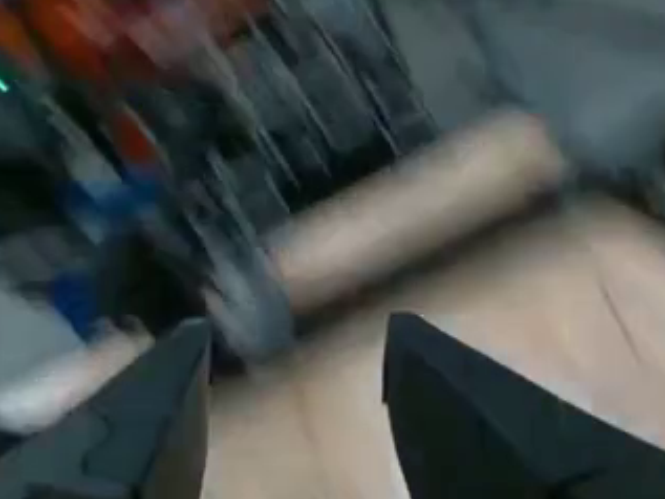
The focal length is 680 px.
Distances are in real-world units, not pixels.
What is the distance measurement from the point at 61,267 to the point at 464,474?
0.36m

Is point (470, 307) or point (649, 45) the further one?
point (649, 45)

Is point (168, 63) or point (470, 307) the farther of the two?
point (168, 63)

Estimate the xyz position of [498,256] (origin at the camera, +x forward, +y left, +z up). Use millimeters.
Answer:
(592, -134, -5)

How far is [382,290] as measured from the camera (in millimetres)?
605

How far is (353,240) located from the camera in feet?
2.31

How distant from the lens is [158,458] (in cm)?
6.3

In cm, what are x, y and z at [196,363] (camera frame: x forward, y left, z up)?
(8.5, 1.8, -1.5)

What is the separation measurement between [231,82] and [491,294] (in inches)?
66.08

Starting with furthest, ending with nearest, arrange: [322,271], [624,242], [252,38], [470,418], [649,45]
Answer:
[649,45] > [252,38] > [322,271] > [624,242] > [470,418]

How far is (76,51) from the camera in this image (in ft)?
6.82

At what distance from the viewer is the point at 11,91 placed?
38.4 centimetres

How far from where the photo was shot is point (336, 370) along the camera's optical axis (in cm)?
56.8

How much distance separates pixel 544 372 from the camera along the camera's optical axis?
490 millimetres

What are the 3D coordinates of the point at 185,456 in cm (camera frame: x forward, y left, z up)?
(7.9, 1.8, -2.4)

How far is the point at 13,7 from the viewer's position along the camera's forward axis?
2075 millimetres

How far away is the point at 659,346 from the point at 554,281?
0.10 metres

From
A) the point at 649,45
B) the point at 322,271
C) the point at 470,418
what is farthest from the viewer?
the point at 649,45

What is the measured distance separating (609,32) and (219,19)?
63.41 inches

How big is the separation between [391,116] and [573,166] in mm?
1624

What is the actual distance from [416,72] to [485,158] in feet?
5.02

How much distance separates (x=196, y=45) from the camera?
6.675 ft

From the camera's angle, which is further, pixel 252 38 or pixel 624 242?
pixel 252 38
